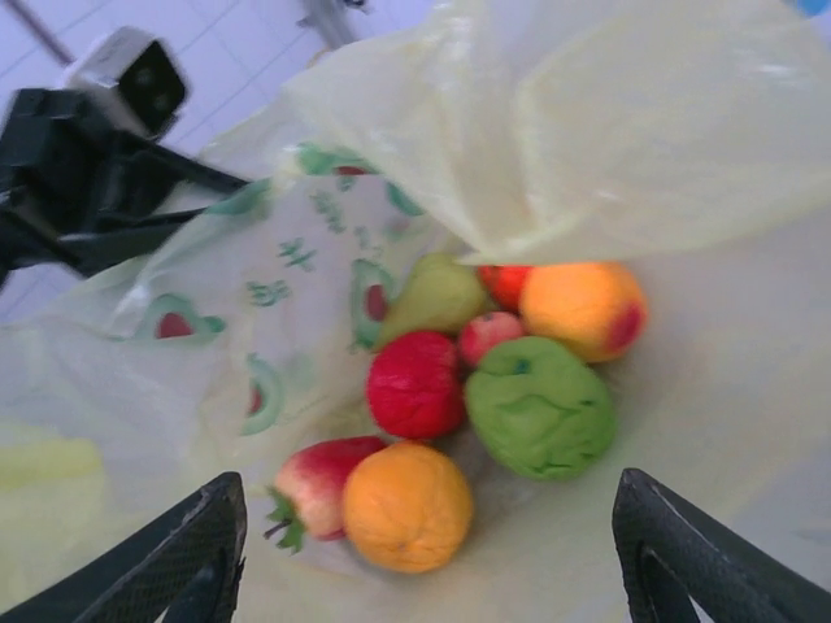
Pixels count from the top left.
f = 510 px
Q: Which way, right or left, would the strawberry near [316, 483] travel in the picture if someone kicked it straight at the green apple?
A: Right.
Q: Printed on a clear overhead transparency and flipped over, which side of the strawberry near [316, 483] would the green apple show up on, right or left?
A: Left.
